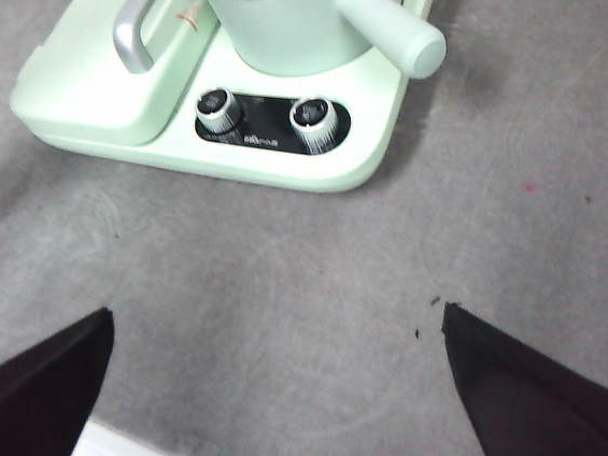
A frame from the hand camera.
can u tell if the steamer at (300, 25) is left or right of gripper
Right.

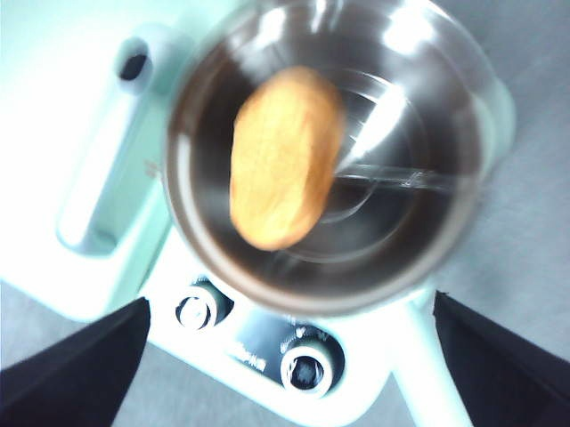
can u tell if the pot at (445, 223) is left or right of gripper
Right.

